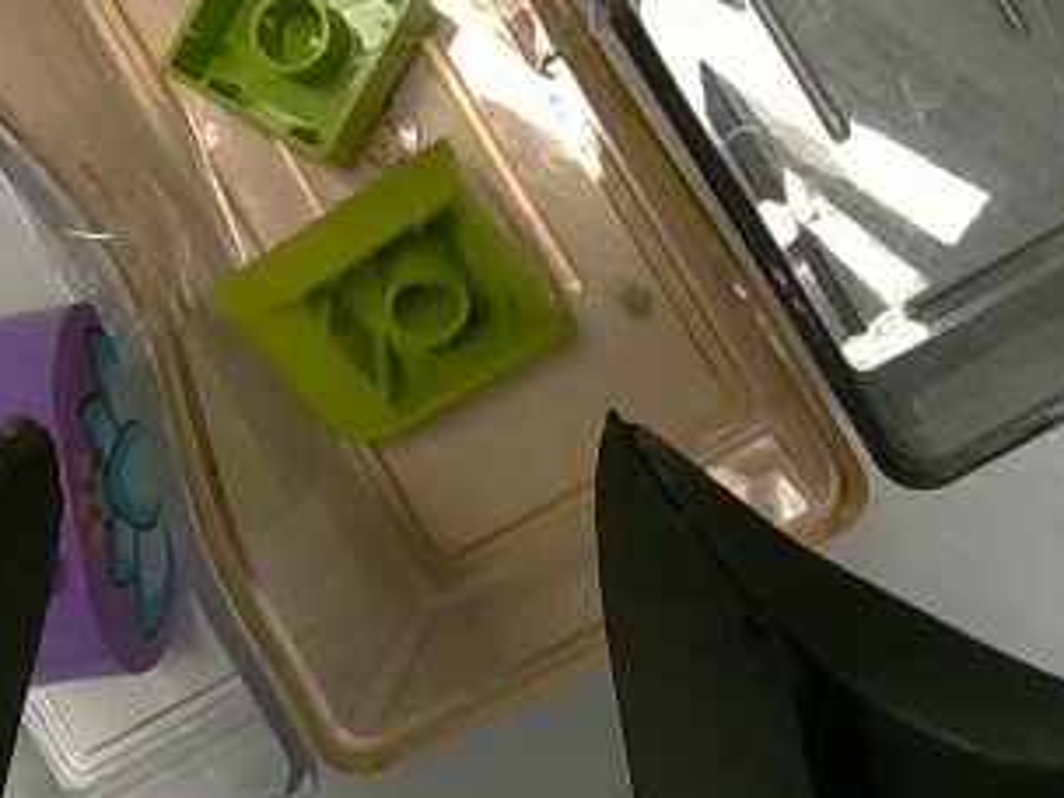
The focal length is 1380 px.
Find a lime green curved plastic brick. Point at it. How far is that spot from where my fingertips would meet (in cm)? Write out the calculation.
Where the fingertips would meet: at (324, 453), depth ≈ 14.9 cm
Lime green curved plastic brick: at (400, 299), depth ≈ 22.1 cm
Forward = object depth - fingertip depth = 22.1 - 14.9 = 7.2 cm
Right of the fingertips ≈ 0.9 cm
Down from the fingertips ≈ -1.7 cm
Straight-line distance = sqrt(forward^2 + right^2 + down^2) = sqrt(7.2^2 + 0.9^2 + (-1.7)^2) = 7.5 cm
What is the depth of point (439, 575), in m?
0.242
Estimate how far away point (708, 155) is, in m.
0.180
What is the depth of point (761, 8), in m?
0.228
